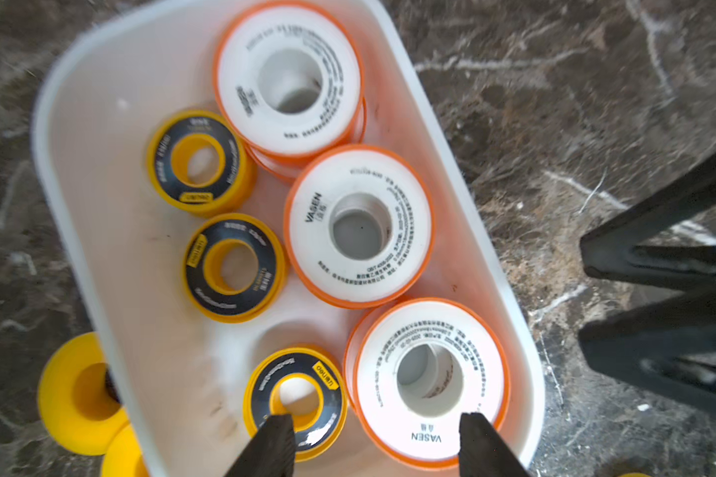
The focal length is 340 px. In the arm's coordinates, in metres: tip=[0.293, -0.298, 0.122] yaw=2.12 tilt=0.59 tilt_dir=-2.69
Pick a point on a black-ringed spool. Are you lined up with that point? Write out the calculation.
Black-ringed spool: pixel (296, 396)
Going straight down, the gripper lands at: (366, 371)
Offset right in the picture: about -0.039 m
Offset up in the picture: about -0.021 m
Picture right, in the arm's axes = (cos(yaw), sin(yaw)) = (cos(2.12), sin(2.12)) = (-0.522, 0.853)
Picture up, in the arm's axes = (-sin(yaw), cos(yaw)) = (-0.853, -0.522)
Move = offset right * picture right + offset up * picture up = -0.039 * (-0.522, 0.853) + (-0.021) * (-0.853, -0.522) = (0.038, -0.022) m
New position = tip + move = (0.293, -0.298) + (0.038, -0.022) = (0.331, -0.320) m
Distance to move = sqrt(0.038^2 + (-0.022)^2) = 0.044 m
Lined up (within 0.02 m)? 0.044 >= 0.02, so no
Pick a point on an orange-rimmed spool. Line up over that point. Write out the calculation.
Orange-rimmed spool: pixel (430, 381)
Going straight down, the gripper lands at: (366, 371)
Offset right in the picture: about 0.035 m
Offset up in the picture: about -0.011 m
Picture right, in the arm's axes = (cos(yaw), sin(yaw)) = (cos(2.12), sin(2.12)) = (-0.522, 0.853)
Picture up, in the arm's axes = (-sin(yaw), cos(yaw)) = (-0.853, -0.522)
Move = offset right * picture right + offset up * picture up = 0.035 * (-0.522, 0.853) + (-0.011) * (-0.853, -0.522) = (-0.009, 0.036) m
New position = tip + move = (0.293, -0.298) + (-0.009, 0.036) = (0.284, -0.262) m
Distance to move = sqrt((-0.009)^2 + 0.036^2) = 0.037 m
Lined up before the move (within 0.02 m)? 0.037 >= 0.02, so no
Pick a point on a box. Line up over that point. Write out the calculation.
Box: pixel (107, 97)
Going straight down, the gripper lands at: (366, 371)
Offset right in the picture: about -0.125 m
Offset up in the picture: about 0.122 m
Picture right, in the arm's axes = (cos(yaw), sin(yaw)) = (cos(2.12), sin(2.12)) = (-0.522, 0.853)
Picture up, in the arm's axes = (-sin(yaw), cos(yaw)) = (-0.853, -0.522)
Move = offset right * picture right + offset up * picture up = -0.125 * (-0.522, 0.853) + 0.122 * (-0.853, -0.522) = (-0.039, -0.170) m
New position = tip + move = (0.293, -0.298) + (-0.039, -0.170) = (0.254, -0.468) m
Distance to move = sqrt((-0.039)^2 + (-0.170)^2) = 0.174 m
Lined up before the move (within 0.02 m)? 0.174 >= 0.02, so no
